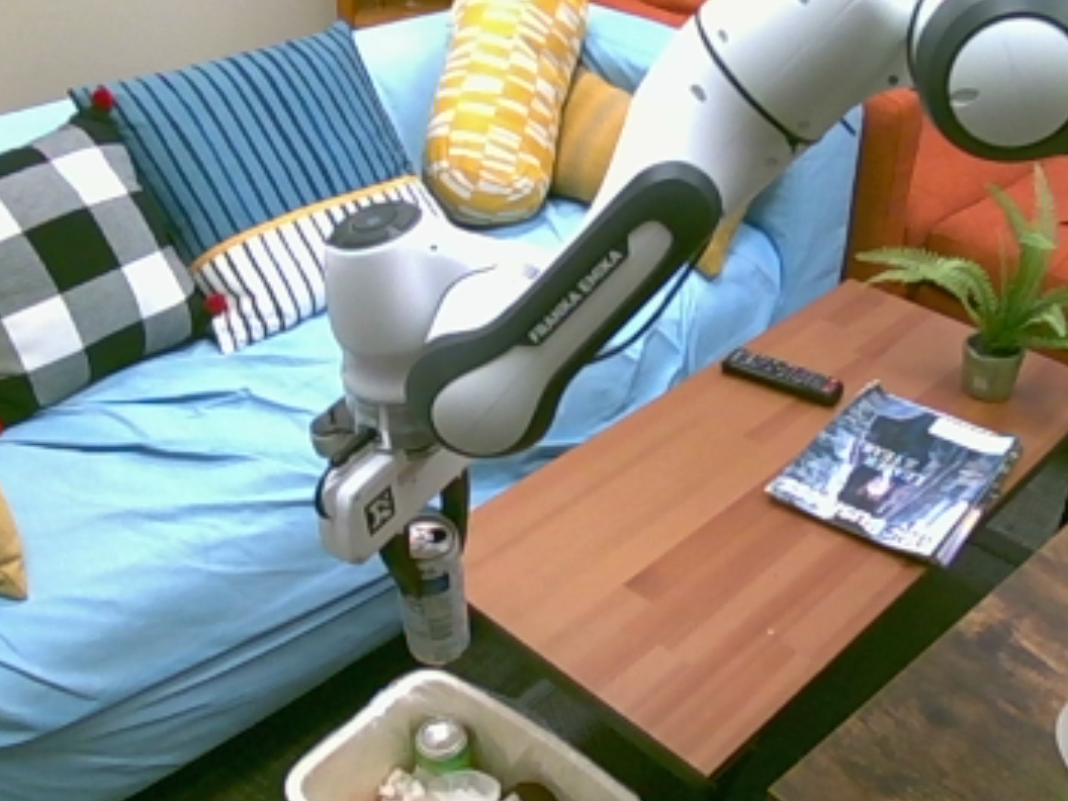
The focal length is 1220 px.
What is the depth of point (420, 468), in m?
0.97
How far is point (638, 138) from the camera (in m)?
0.75
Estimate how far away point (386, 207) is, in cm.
86.8
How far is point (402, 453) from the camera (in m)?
0.94
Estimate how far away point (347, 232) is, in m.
0.85
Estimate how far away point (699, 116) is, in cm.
73.5
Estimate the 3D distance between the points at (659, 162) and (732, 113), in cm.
5.3
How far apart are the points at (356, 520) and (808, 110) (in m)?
0.45
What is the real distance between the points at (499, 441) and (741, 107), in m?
0.27
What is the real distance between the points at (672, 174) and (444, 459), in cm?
36.8
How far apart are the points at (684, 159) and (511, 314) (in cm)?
14.8
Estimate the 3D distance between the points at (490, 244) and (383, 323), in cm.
9.5
